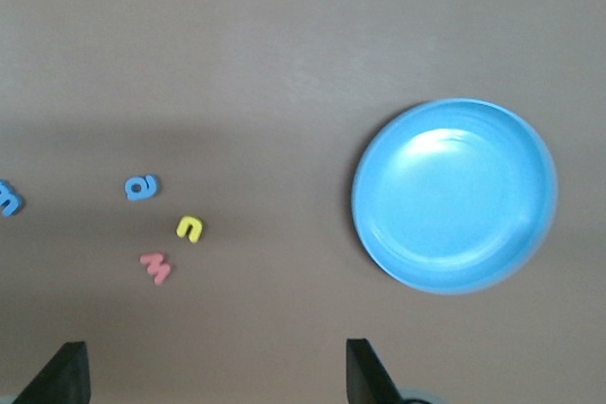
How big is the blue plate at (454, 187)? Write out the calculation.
Physical size ≈ 19.9 cm
Opposite edges: (352, 196), (555, 196)
Size in pixels = 555 − 352 = 203 px
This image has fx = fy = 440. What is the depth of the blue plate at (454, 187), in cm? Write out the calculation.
Depth = focal length × physical size / size in pixels = 440 × 19.9 / 203 = 43.1 cm
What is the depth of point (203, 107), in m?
0.448
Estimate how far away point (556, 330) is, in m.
0.476
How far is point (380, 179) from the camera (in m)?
0.446
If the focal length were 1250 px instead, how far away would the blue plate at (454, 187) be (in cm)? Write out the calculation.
Depth = focal length × physical size / size in pixels = 1250 × 19.9 / 203 = 122.5 cm
